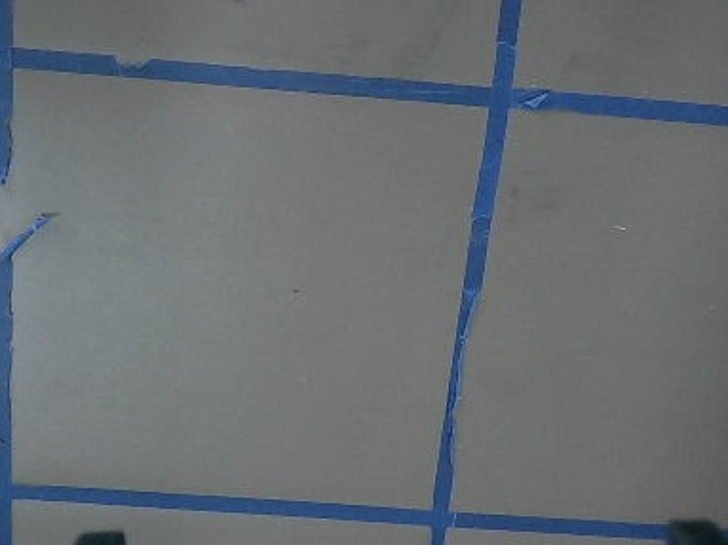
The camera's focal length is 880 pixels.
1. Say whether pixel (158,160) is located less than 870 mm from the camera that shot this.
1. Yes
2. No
1
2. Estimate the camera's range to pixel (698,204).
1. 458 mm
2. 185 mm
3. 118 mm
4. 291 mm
1
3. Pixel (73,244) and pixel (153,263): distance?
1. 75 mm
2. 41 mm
2
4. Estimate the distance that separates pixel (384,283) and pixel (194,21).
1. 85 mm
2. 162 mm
2
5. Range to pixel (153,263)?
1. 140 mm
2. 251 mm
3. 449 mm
3
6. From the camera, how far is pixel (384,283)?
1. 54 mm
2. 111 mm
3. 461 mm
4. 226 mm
3
